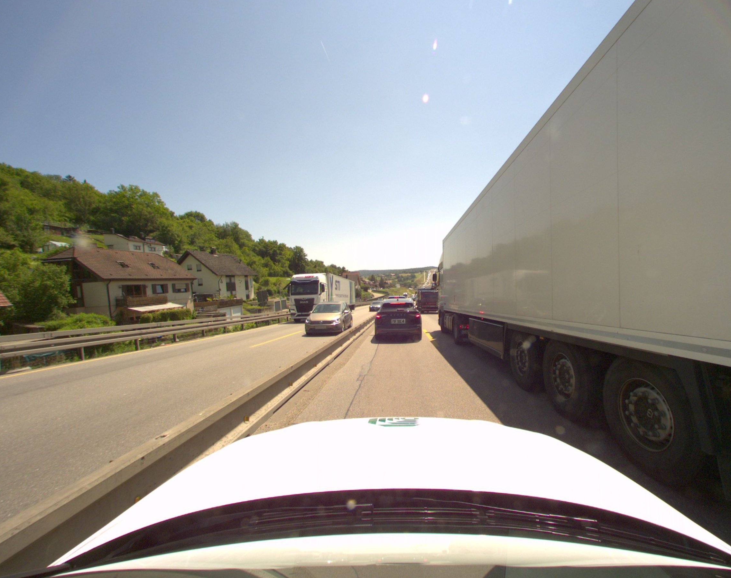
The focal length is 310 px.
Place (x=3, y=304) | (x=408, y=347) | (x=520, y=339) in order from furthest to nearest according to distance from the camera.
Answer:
1. (x=3, y=304)
2. (x=408, y=347)
3. (x=520, y=339)

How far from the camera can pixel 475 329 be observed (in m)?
7.87

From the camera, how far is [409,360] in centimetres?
796

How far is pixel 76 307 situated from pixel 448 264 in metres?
41.5

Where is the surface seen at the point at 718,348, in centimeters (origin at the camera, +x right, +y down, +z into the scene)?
(224, 37, 179)

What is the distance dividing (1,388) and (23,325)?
32185 mm

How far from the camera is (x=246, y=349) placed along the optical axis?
1074 centimetres

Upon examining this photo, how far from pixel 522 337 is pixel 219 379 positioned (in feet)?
19.2

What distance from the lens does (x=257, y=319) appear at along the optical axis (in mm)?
21929

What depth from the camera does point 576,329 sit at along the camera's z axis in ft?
10.8

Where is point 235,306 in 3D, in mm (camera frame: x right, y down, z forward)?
(-21810, 2955, 55127)

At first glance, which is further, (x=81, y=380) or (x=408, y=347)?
(x=408, y=347)

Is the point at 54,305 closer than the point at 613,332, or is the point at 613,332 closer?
the point at 613,332

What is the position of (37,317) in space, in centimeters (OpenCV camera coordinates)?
(-2972, 263, 3092)

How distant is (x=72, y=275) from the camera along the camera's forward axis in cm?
3557

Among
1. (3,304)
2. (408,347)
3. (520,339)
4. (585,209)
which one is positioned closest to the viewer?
(585,209)

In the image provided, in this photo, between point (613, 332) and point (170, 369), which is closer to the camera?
point (613, 332)

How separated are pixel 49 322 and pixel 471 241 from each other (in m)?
38.1

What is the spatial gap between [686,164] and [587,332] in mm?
1709

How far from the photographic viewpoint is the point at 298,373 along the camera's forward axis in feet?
18.6

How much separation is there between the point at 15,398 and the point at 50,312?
34.7 m

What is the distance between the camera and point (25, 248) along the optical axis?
56909 millimetres

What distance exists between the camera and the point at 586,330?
3135 mm
